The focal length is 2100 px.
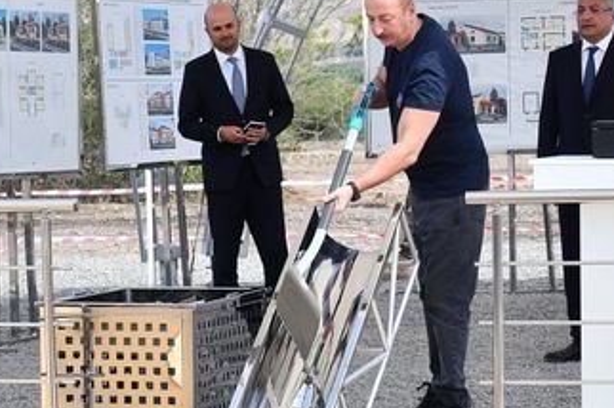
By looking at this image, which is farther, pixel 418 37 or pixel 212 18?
pixel 212 18

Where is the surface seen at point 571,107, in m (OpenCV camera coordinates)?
(1.11, -0.40, 8.77)

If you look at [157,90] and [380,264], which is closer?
[380,264]

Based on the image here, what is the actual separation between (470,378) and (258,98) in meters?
1.52

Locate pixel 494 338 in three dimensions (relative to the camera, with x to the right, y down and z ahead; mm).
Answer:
(576, 412, 6431)

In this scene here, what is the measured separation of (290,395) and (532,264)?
102cm

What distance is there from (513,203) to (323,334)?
0.69 meters

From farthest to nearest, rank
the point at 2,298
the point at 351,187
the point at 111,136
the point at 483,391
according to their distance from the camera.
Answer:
1. the point at 2,298
2. the point at 111,136
3. the point at 483,391
4. the point at 351,187

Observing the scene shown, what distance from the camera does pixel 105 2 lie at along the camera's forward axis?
10.3m

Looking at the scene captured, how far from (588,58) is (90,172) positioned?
446 inches

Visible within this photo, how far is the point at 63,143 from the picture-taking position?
10.0 meters

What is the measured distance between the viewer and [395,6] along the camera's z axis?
22.1ft

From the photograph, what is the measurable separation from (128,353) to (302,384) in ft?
2.55

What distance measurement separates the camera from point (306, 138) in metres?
27.0

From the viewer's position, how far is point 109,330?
22.5ft

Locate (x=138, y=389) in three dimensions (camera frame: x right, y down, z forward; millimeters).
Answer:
(-544, 600, 6796)

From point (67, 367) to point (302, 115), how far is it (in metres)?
18.0

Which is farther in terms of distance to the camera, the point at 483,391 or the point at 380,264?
the point at 483,391

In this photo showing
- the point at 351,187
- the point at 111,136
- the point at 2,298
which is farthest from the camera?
the point at 2,298

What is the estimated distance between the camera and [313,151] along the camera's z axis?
25.7 m

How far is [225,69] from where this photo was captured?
9141 millimetres

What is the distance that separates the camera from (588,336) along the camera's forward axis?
6.71m

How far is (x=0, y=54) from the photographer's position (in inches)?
379
